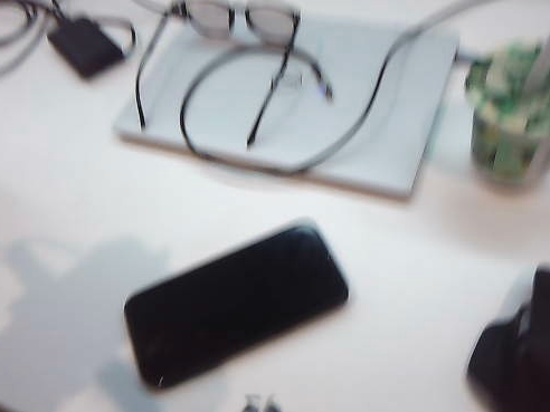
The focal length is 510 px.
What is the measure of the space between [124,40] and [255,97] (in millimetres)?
205

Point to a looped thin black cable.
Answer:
(310,160)

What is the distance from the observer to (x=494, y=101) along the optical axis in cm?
34.5

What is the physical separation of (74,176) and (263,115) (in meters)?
0.189

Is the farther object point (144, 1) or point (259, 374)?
point (144, 1)

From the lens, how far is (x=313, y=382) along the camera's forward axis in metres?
0.351

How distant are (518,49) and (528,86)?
38 millimetres

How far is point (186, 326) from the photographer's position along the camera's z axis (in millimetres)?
380

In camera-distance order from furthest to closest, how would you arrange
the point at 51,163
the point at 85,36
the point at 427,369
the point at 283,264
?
the point at 85,36 > the point at 51,163 > the point at 283,264 > the point at 427,369

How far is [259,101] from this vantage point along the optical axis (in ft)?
1.639

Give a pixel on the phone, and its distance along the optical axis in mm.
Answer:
(234, 303), 384 mm

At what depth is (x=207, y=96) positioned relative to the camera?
515mm

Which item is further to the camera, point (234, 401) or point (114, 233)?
point (114, 233)

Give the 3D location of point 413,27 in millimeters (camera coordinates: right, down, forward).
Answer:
(143, -186, 525)

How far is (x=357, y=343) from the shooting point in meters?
0.361

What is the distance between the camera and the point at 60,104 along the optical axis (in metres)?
0.561

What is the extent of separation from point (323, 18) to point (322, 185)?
216 millimetres

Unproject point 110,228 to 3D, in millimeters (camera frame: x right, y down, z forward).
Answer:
(-144, 20, 457)

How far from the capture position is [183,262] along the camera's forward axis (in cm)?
42.3
